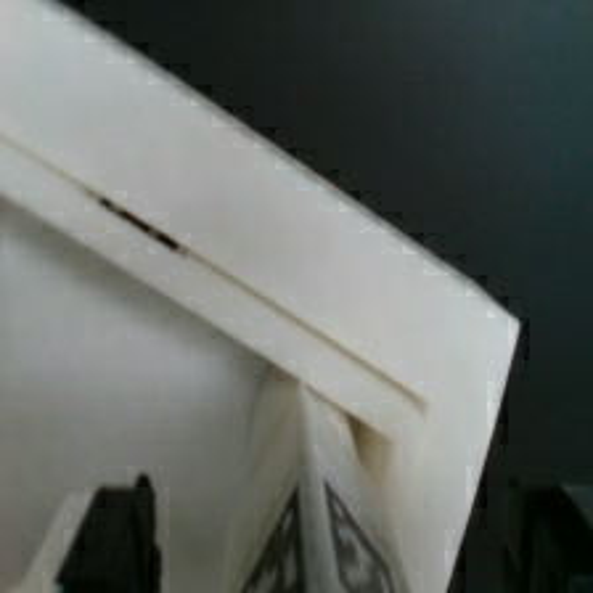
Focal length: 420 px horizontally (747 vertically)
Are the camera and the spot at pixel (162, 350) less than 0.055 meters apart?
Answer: no
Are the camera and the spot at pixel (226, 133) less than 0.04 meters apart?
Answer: no
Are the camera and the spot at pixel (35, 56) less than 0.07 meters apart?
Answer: no
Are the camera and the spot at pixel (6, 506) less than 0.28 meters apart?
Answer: yes
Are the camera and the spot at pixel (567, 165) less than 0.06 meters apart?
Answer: no
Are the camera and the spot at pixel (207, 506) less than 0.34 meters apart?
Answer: yes
